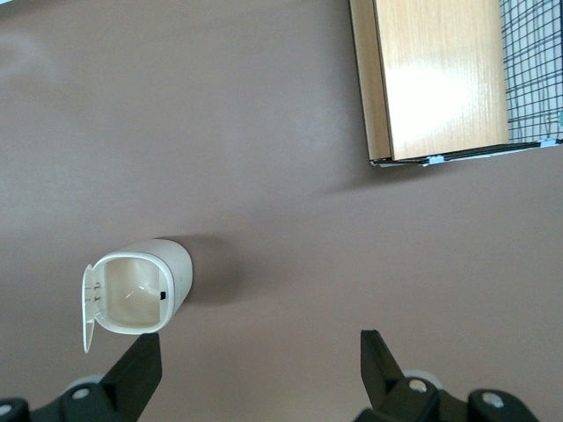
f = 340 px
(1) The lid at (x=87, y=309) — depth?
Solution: approximately 471mm
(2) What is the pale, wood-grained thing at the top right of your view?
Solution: It looks like a wooden box or a piece of furniture with a light wood finish.
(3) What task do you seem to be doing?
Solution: Handling a small white bin
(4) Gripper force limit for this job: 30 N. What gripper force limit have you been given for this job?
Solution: The gripper force limit is 30 N.
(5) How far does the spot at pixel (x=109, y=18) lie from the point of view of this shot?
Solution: approximately 591mm
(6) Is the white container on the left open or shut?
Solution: It is open, with its lid swung back.
